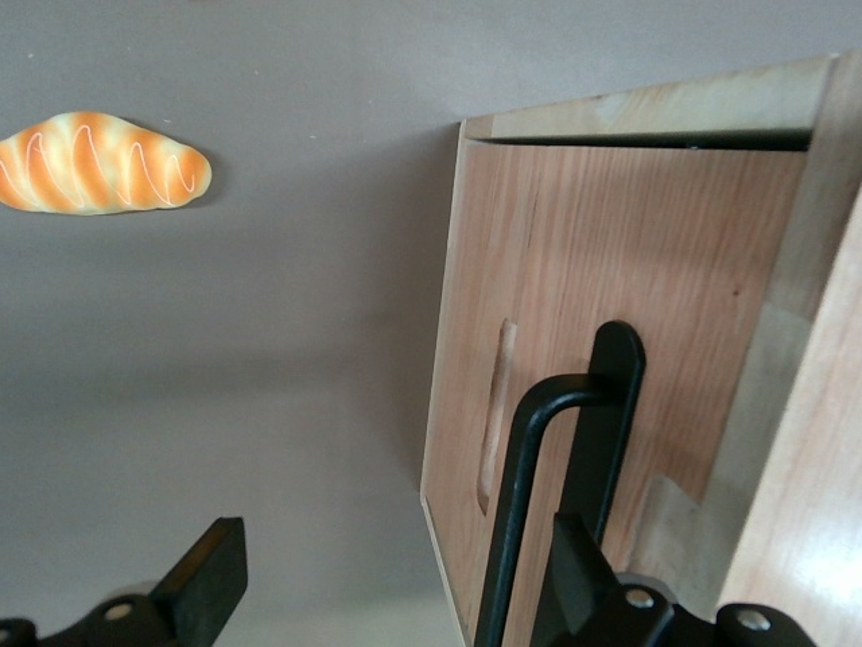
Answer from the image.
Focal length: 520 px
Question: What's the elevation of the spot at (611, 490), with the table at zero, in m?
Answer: 0.274 m

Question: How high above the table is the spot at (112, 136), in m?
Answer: 0.031 m

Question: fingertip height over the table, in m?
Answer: 0.276 m

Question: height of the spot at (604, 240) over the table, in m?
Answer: 0.235 m

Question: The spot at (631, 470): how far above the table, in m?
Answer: 0.280 m

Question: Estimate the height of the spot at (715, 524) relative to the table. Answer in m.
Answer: 0.321 m

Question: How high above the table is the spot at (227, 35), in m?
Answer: 0.000 m

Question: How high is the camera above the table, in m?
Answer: 0.411 m

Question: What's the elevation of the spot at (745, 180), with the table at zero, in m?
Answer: 0.296 m

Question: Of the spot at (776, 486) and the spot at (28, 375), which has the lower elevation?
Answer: The spot at (28, 375)

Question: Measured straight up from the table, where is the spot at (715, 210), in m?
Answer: 0.289 m

